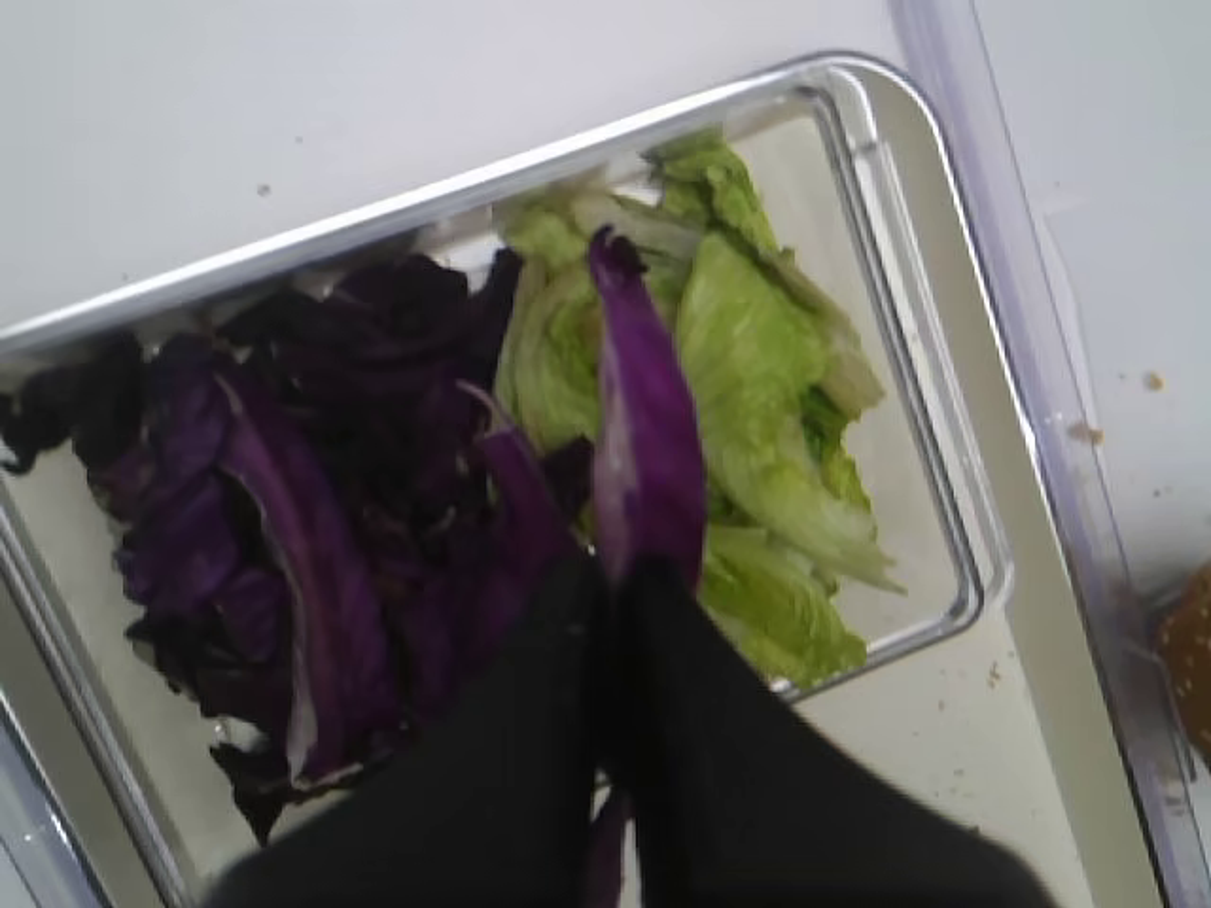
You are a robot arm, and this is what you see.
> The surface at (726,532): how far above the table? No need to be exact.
It's 1 inch up.
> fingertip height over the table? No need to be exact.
The drop is 5 inches.
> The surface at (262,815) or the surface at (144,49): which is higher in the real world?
It's the surface at (262,815).
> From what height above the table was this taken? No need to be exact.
The camera is at 10 inches.
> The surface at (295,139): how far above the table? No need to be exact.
It's 0 inches up.
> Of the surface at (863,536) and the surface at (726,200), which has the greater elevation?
It's the surface at (863,536).
